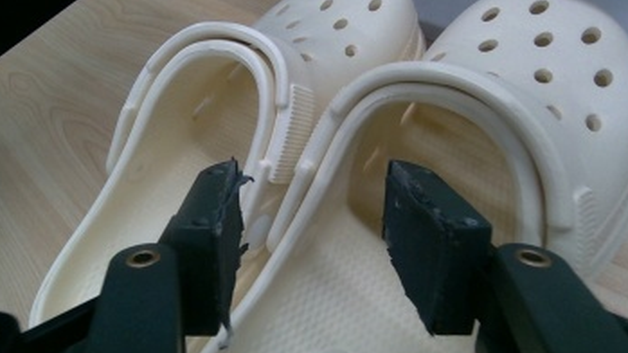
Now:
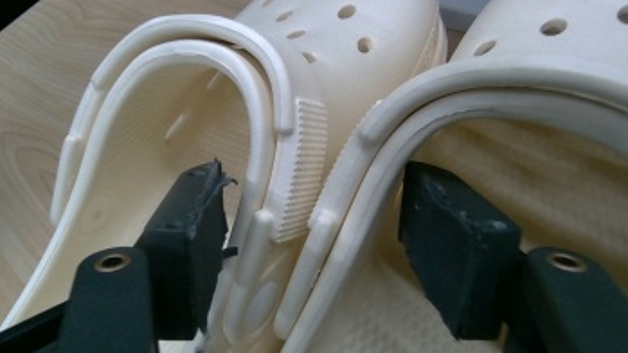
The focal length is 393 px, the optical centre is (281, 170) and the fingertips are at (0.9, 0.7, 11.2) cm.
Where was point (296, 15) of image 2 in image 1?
[301, 24]
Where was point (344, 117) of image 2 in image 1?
[325, 99]
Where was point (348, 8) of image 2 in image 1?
[342, 21]
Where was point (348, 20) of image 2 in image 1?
[341, 31]
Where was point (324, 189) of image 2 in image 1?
[306, 146]
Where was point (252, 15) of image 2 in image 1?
[268, 22]
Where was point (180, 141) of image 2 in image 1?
[204, 118]
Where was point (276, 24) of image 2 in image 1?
[285, 30]
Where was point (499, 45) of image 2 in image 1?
[447, 56]
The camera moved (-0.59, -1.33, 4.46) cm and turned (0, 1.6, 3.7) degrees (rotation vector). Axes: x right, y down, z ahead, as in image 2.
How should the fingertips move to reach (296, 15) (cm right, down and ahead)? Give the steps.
Match in image 1: (301, 24)
Lens distortion: small
Corrected for the turn = (301, 24) rotated by (0, -1.6, -3.7) degrees = (281, 23)
Parallax in x = 281 − 296 = -15 px
Pixels from centre = 281 − 281 = 0 px
Depth = (focal length × move right − pixels from centre × move ahead) / parallax = (393 × (-0.59) − 0 × 4.46) / (-15) = (-231.87 − 0) / (-15) = -231.87 / (-15) = 15.5 cm
Right of the camera = (x − centre x) × depth / focal length = (296 − 281) × 15.5 / 393 = 0.6 cm
Down from the camera = (y − centre y) × depth / focal length = (15 − 170) × 15.5 / 393 = -6.1 cm
From the fingertips = (right, down, depth) − fingertips = (0.6, -6.1, 15.5) − (0.9, 0.7, 11.2) = (-0.3, -6.8, 4.3) cm
Is that point where the fingertips would close? no
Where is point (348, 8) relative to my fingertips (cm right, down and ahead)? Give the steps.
Match in image 1: (342, 21)
Lens distortion: small
Corrected for the turn = (342, 21) rotated by (0, -1.6, -3.7) degrees = (321, 18)
Parallax in x = 321 − 348 = -27 px
Pixels from centre = 321 − 281 = 40 px
Depth = (focal length × move right − pixels from centre × move ahead) / parallax = (393 × (-0.59) − 40 × 4.46) / (-27) = (-231.87 − 178.4) / (-27) = -410.27 / (-27) = 15.2 cm
Right of the camera = (x − centre x) × depth / focal length = (348 − 281) × 15.2 / 393 = 2.6 cm
Down from the camera = (y − centre y) × depth / focal length = (8 − 170) × 15.2 / 393 = -6.3 cm
From the fingertips = (right, down, depth) − fingertips = (2.6, -6.3, 15.2) − (0.9, 0.7, 11.2) = (1.7, -7.0, 4.0) cm
Is that point where the fingertips would close? no
